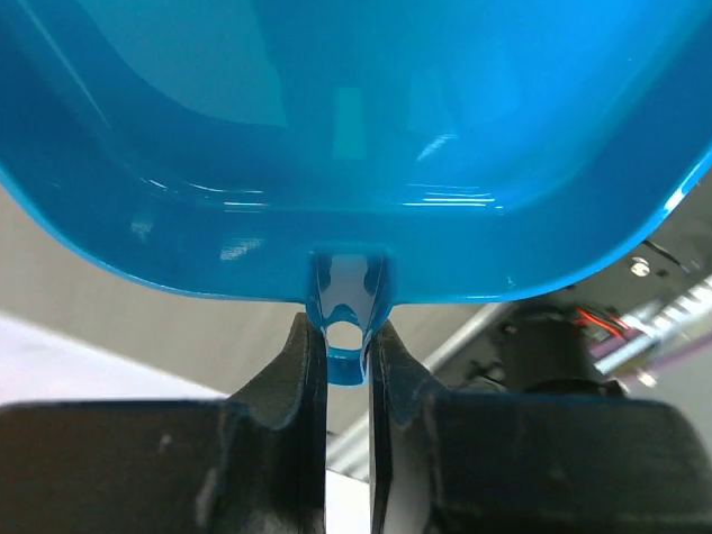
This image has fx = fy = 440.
Is the point at column 630, row 358 nearer the camera than the point at column 71, row 354, or is it the reverse?
the point at column 630, row 358
What's the additional depth of the point at column 254, row 345 compared with the point at column 700, row 251?
10.5 centimeters
Please report the distance between the lens and the point at column 217, row 191.
11.9 centimeters
How far is the point at column 665, row 242 from me, looking through this camera?
27.4 centimeters
